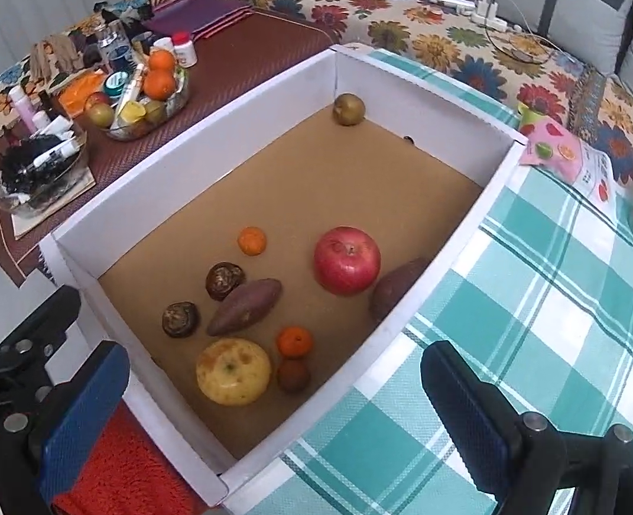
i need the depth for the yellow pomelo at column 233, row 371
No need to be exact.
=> Roughly 30 centimeters.
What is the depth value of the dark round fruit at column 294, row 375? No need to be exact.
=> Roughly 33 centimeters.
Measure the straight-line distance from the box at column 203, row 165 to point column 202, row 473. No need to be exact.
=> Roughly 35 centimeters.
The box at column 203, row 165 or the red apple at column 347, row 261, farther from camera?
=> The box.
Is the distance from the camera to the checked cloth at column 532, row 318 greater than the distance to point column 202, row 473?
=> Yes.
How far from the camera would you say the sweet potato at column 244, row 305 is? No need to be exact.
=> Roughly 35 centimeters.
